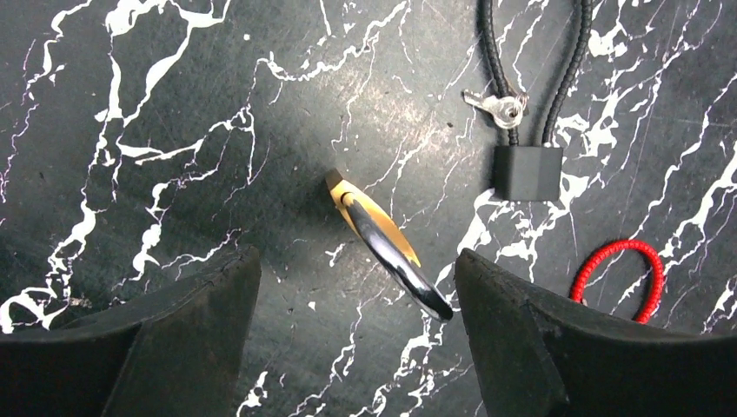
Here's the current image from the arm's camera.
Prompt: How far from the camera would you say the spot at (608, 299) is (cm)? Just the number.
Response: 25.3

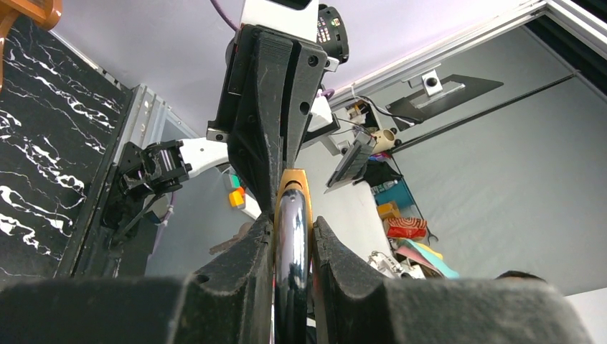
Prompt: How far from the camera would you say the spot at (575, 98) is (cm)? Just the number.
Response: 264.6

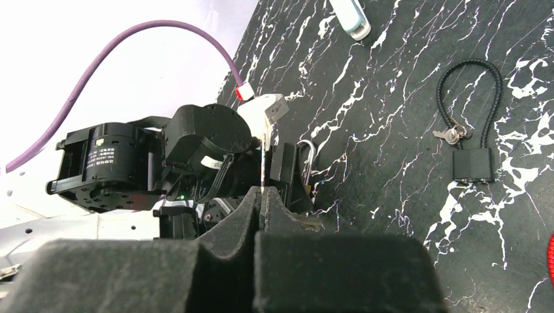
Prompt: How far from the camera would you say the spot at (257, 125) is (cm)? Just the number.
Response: 32.3

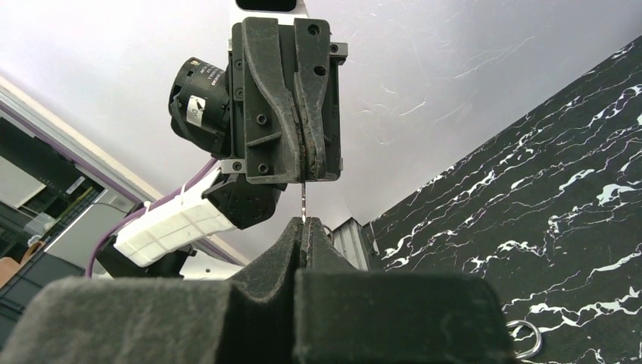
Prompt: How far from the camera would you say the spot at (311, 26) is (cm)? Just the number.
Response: 19.7

